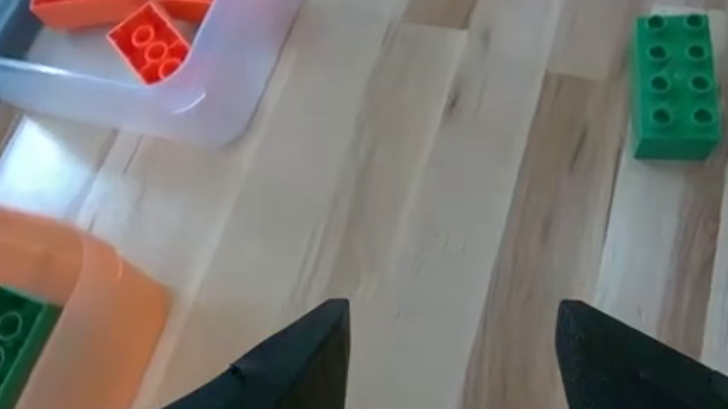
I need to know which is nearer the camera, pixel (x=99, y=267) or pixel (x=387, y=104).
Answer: Pixel (x=99, y=267) is the nearer one.
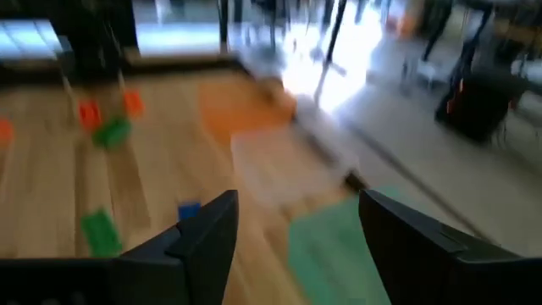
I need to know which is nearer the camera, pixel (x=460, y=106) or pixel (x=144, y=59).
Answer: Pixel (x=144, y=59) is the nearer one.
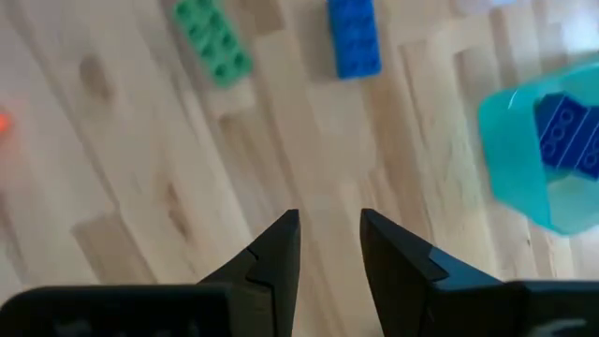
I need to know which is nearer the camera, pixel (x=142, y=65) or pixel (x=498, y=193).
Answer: Pixel (x=142, y=65) is the nearer one.
